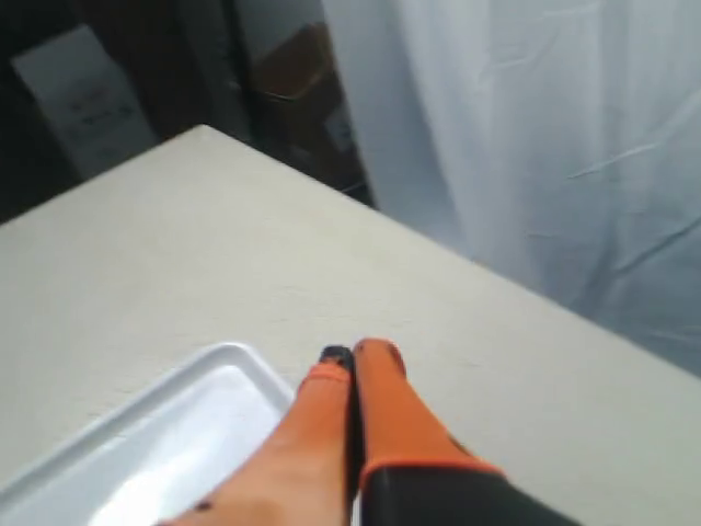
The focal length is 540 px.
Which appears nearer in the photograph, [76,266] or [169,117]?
[76,266]

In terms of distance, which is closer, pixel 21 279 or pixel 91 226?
pixel 21 279

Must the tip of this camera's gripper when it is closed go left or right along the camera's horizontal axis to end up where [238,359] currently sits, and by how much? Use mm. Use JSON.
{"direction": "left", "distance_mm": 89}

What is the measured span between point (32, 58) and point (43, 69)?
1.22 inches

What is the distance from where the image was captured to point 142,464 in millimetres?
376

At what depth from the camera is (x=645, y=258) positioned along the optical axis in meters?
0.50

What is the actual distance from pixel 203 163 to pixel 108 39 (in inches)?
34.91

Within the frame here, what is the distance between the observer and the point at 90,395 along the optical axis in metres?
0.43

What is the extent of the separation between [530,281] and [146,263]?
43.1 cm

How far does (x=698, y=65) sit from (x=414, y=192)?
1.279 feet

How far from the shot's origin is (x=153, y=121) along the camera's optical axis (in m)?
1.51

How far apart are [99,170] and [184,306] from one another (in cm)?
104.5

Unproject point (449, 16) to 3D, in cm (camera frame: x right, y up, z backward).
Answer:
(9.8, 21.7, -52.9)

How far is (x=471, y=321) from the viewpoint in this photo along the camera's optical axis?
0.43 m

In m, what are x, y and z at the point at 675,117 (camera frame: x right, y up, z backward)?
(0.244, 0.091, -0.407)

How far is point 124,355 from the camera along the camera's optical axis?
18.16 inches

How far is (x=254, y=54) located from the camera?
101.1cm

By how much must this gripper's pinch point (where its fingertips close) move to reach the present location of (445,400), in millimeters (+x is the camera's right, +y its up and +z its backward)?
(66, -78, -258)

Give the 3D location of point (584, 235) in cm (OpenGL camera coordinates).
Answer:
(23.3, 0.5, -53.8)

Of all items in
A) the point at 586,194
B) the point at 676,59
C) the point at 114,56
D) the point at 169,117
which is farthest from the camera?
the point at 169,117

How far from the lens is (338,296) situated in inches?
18.62

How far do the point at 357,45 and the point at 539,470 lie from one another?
0.49 metres

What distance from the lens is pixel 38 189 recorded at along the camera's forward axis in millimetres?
1439

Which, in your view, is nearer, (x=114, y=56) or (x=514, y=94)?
(x=514, y=94)

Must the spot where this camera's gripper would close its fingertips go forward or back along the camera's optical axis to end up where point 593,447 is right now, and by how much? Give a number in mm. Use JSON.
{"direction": "forward", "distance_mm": 217}

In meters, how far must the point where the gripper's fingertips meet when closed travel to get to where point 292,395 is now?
0.29

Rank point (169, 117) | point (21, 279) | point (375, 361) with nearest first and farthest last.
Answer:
point (375, 361)
point (21, 279)
point (169, 117)
